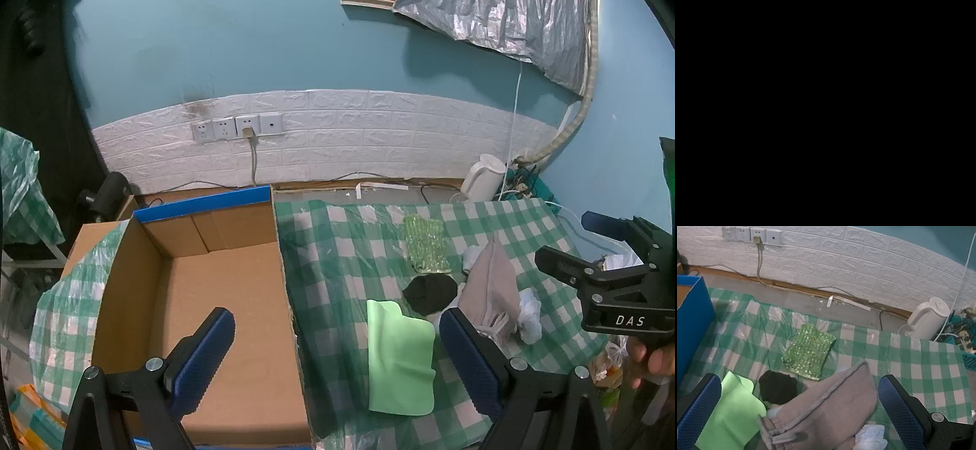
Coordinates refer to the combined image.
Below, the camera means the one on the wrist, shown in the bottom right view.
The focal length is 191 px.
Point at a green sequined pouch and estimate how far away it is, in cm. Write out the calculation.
Pixel: (809, 351)
Endpoints: (791, 344), (826, 358)
Size in pixels = √((826 - 791)² + (358 - 344)²) = 38 px
Physical size ≈ 7.6 cm
Depth = focal length × physical size / size in pixels = 191 × 7.6 / 38 = 38.2 cm
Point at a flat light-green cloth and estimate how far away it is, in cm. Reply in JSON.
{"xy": [729, 419], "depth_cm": 27.4}
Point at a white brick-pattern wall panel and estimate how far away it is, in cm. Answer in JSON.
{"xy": [869, 271], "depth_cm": 84.3}
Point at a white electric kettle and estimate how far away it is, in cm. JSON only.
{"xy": [927, 317], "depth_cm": 69.9}
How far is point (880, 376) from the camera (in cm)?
35.8
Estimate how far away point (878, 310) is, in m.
0.980
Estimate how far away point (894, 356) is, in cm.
38.1
